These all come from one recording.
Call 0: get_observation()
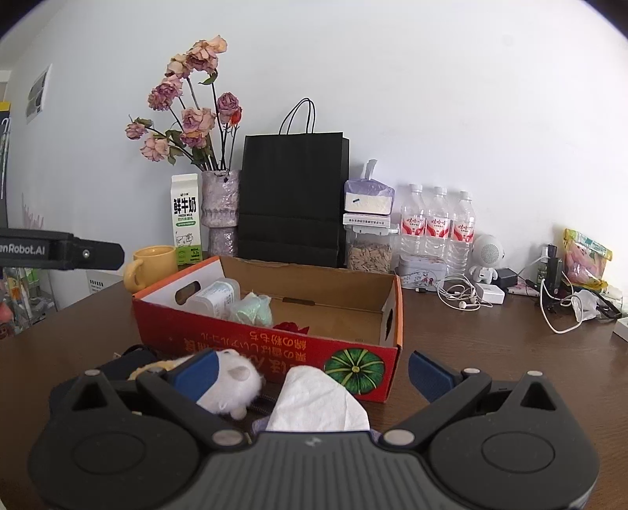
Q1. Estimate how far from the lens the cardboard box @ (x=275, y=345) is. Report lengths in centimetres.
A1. 28.4cm

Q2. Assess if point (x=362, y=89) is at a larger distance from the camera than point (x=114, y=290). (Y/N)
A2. Y

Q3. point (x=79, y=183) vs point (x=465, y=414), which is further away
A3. point (x=79, y=183)

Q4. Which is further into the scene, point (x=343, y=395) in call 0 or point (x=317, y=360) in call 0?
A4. point (x=317, y=360) in call 0

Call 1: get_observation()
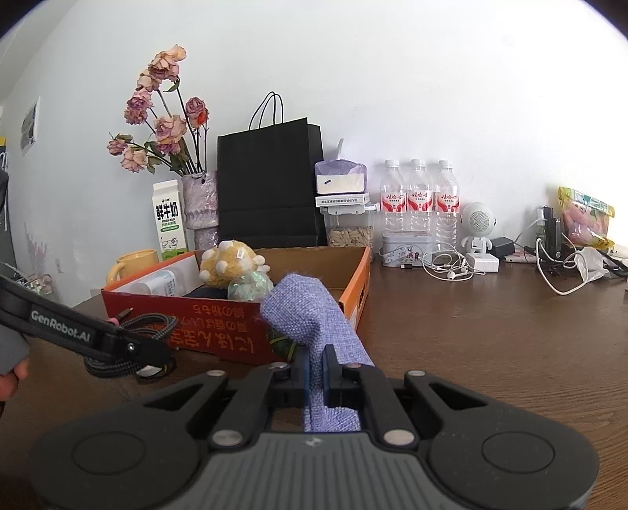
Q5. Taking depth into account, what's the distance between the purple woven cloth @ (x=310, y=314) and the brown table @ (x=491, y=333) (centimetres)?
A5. 25.8cm

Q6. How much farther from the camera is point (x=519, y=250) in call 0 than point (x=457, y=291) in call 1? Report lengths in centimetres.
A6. 20.4cm

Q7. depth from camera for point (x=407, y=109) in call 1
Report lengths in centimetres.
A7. 58.6cm

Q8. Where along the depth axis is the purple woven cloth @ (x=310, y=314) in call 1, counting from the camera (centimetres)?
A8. 14.8cm

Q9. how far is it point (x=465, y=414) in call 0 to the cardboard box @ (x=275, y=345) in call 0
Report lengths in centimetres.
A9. 23.2cm

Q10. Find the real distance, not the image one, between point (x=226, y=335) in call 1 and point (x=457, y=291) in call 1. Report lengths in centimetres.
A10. 35.4cm

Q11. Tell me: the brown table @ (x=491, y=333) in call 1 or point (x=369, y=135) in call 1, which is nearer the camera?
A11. the brown table @ (x=491, y=333) in call 1

